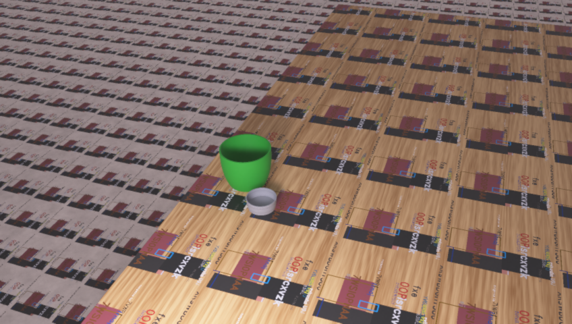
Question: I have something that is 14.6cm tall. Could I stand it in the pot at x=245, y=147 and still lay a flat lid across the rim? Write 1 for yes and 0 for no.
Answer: 0

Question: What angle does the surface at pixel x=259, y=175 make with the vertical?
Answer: roughly 7°

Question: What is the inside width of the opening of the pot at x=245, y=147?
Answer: roughly 9.8cm

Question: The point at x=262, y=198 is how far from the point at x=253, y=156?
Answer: roughly 11.7cm

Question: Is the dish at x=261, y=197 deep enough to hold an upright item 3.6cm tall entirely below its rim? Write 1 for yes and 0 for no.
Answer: 0

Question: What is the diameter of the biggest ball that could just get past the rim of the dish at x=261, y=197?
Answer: roughly 5.6cm

